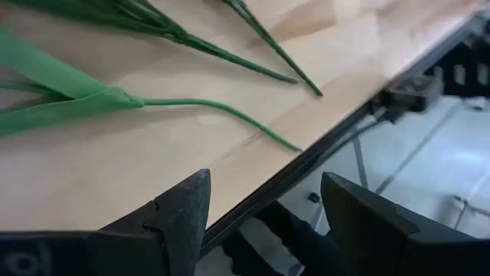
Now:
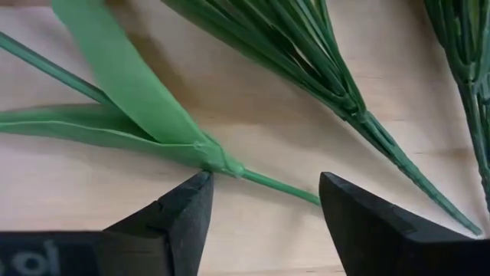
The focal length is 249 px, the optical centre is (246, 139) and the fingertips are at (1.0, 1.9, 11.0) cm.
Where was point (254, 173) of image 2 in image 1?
[150, 99]
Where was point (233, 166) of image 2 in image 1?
[136, 99]
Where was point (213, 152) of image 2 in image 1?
[117, 93]
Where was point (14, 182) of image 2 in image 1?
out of view
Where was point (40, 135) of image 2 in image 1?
out of view
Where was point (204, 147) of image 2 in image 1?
[110, 91]
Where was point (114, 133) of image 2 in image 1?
[43, 105]
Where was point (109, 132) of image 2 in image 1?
[40, 106]
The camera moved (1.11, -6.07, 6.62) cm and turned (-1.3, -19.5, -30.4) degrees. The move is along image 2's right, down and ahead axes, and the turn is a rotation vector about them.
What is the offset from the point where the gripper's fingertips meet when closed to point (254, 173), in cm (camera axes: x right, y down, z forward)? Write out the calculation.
Match in image 1: (150, 99)
Lens distortion: small
With the camera's turn undone = (150, 99) rotated by (1.3, 19.5, 30.4) degrees = (268, 76)
Disparity in y = 76 − 173 = -97 px
Pixels from centre = 76 − 139 = -63 px
Depth = (focal length × move down − pixels from centre × move ahead) / disparity = (249 × (-6.07) − (-63) × 6.62) / (-97) = (-1511.43 − (-417.06)) / (-97) = -1094.37 / (-97) = 11.3 cm
Right of the camera = (x − centre x) × depth / focal length = (254 − 246) × 11.3 / 249 = 0.4 cm
Down from the camera = (y − centre y) × depth / focal length = (173 − 139) × 11.3 / 249 = 1.5 cm
Offset = (right, down, depth) − fingertips = (0.4, 1.5, 11.3) − (1.0, 1.9, 11.0) = (-0.6, -0.4, 0.3) cm
Between the fingers? yes
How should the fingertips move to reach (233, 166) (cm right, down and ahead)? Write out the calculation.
Match in image 1: (136, 99)
Lens distortion: small
With the camera's turn undone = (136, 99) rotated by (1.3, 19.5, 30.4) degrees = (257, 70)
Disparity in y = 70 − 166 = -96 px
Pixels from centre = 70 − 139 = -69 px
Depth = (focal length × move down − pixels from centre × move ahead) / disparity = (249 × (-6.07) − (-69) × 6.62) / (-96) = (-1511.43 − (-456.78)) / (-96) = -1054.65 / (-96) = 11.0 cm
Right of the camera = (x − centre x) × depth / focal length = (233 − 246) × 11.0 / 249 = -0.6 cm
Down from the camera = (y − centre y) × depth / focal length = (166 − 139) × 11.0 / 249 = 1.2 cm
Offset = (right, down, depth) − fingertips = (-0.6, 1.2, 11.0) − (1.0, 1.9, 11.0) = (-1.6, -0.7, 0.0) cm
Between the fingers? yes
